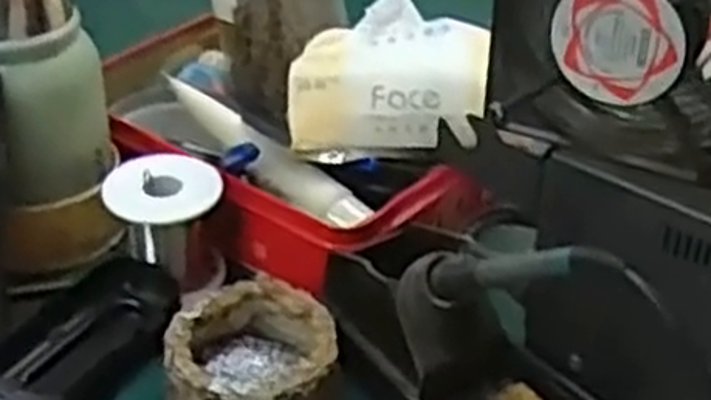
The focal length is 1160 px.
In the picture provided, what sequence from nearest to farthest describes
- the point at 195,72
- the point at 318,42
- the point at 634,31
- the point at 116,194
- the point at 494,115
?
the point at 634,31 → the point at 494,115 → the point at 116,194 → the point at 318,42 → the point at 195,72

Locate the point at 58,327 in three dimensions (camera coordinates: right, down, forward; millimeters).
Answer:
(-155, 67, 614)

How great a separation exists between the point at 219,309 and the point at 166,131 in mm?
187

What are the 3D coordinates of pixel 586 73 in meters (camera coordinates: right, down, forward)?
(0.104, -0.057, 0.521)

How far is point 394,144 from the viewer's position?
2.180ft

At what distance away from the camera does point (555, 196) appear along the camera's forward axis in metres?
0.547

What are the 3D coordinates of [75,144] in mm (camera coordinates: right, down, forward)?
(-155, -30, 649)

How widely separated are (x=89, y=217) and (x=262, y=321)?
13.5 centimetres

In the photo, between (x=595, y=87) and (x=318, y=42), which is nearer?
(x=595, y=87)

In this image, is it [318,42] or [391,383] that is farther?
[318,42]

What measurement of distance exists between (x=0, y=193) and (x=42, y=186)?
0.023 m

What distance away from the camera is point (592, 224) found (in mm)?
547

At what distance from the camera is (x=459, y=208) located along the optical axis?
68.7 cm

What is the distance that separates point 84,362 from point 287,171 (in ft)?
0.491

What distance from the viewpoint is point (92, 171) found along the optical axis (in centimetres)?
66.2

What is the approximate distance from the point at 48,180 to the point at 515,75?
268 mm

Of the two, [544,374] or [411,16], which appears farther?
[411,16]

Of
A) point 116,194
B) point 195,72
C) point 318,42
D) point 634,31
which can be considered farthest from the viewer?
point 195,72

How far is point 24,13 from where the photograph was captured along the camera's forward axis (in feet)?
2.039

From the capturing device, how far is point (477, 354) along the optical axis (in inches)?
22.80

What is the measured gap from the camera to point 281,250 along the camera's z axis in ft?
2.117

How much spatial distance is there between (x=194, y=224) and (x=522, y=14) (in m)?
0.224

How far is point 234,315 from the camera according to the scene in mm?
617
